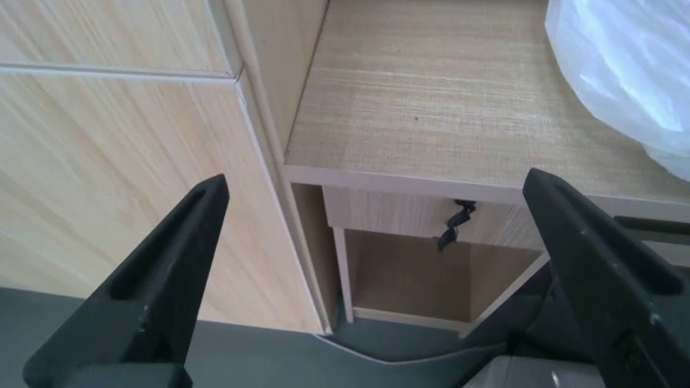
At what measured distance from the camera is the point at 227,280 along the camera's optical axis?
0.59 m

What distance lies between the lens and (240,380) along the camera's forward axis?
861mm

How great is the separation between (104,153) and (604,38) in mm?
439

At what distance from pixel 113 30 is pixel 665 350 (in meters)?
0.28

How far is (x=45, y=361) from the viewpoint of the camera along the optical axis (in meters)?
0.07

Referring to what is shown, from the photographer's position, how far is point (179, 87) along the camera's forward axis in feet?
0.85

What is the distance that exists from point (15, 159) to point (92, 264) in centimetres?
29.9

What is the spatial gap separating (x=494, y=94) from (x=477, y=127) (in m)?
0.05

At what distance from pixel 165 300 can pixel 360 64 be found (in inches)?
14.45

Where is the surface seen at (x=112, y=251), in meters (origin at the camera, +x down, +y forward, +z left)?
(0.083, 0.538, 0.331)

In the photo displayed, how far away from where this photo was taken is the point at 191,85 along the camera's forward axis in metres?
0.26

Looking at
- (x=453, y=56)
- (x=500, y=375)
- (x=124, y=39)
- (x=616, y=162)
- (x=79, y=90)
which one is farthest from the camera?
(x=500, y=375)

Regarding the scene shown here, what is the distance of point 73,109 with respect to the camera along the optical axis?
28.7cm

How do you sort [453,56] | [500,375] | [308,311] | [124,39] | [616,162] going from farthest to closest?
[500,375]
[308,311]
[453,56]
[616,162]
[124,39]

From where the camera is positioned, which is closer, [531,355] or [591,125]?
[591,125]

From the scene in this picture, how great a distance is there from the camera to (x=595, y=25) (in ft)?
1.11

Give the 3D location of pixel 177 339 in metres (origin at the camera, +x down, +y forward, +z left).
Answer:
(0.034, 0.089, 0.039)

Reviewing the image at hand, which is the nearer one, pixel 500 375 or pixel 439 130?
pixel 439 130

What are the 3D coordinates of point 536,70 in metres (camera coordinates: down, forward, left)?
(-0.126, 0.399, -0.195)

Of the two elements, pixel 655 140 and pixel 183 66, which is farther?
pixel 655 140

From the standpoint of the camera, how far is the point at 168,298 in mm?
85

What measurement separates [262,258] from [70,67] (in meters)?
0.31

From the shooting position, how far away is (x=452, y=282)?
0.86 meters
